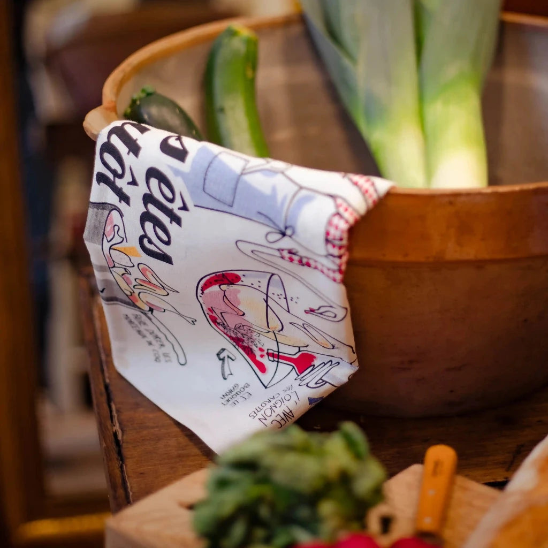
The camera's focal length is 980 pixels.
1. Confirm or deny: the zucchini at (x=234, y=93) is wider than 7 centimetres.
No
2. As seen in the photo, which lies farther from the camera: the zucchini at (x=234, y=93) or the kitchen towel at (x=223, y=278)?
zucchini
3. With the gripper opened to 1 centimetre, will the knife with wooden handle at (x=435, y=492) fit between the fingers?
No
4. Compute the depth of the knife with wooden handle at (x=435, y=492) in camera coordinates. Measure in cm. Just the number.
68.0
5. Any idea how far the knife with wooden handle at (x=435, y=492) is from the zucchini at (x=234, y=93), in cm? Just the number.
46.7
